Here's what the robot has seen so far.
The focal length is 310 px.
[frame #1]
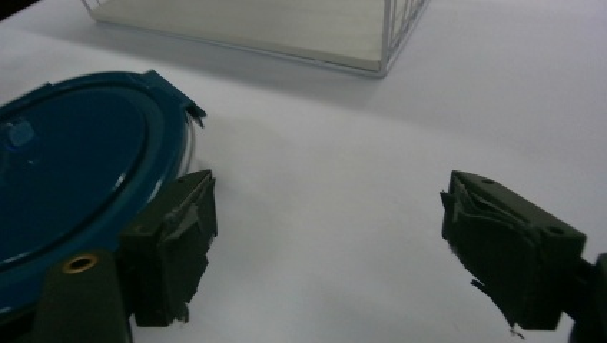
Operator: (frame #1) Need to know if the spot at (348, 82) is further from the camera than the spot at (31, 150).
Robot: yes
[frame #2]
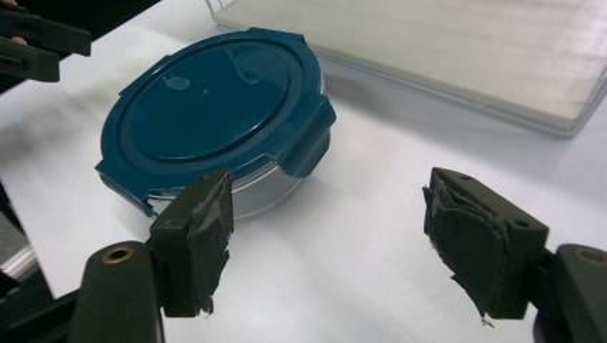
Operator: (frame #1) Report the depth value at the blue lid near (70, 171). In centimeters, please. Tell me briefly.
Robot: Somewhere near 14.7 cm.
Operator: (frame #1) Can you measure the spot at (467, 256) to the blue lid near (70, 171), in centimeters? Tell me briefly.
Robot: Best guess: 16.9 cm.
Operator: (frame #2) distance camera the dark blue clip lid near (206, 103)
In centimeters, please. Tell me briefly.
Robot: The dark blue clip lid near (206, 103) sits about 19.3 cm away.
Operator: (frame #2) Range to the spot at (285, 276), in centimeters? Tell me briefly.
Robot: Roughly 19.0 cm from the viewpoint.
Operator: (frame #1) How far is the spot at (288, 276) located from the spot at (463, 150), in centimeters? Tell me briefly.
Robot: roughly 13.7 cm
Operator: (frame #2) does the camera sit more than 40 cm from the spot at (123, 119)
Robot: no
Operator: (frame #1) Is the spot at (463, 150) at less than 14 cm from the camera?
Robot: no
